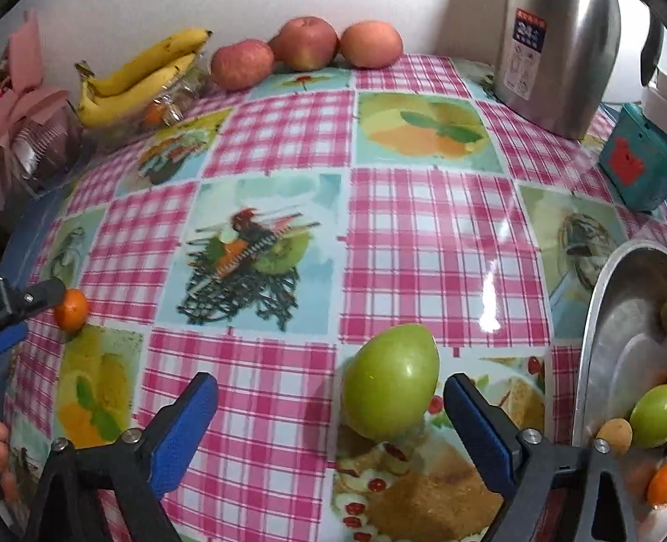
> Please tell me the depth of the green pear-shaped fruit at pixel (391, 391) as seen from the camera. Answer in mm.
Approximately 99 millimeters.
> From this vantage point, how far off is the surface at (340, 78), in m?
Roughly 0.27 meters.
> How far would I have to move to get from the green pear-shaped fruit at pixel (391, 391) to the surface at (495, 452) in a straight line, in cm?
5 centimeters or so.
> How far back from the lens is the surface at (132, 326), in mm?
About 163 millimeters.
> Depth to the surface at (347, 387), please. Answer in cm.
Around 11 centimeters.
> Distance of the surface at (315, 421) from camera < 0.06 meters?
no
